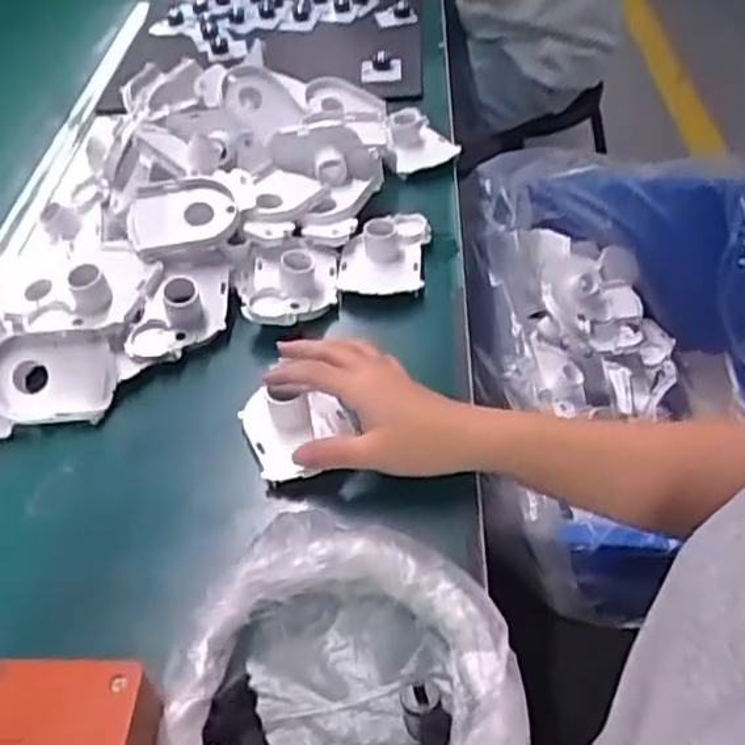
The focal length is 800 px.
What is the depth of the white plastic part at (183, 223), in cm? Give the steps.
Edges: (127, 237), (236, 203)
Physical span ≈ 9.0 cm
Span in the image = √((236 − 127)² + (237 − 203)²) = 114 px
Distance from the camera = focal length × physical span / span in the image = 800 × 9.0 / 114 = 63.2 cm
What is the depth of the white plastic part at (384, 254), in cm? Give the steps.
Edges: (339, 257), (421, 256)
Physical span ≈ 6.7 cm
Span in the image = √((421 − 339)² + (257 − 256)²) = 82 px
Distance from the camera = focal length × physical span / span in the image = 800 × 6.7 / 82 = 65.4 cm
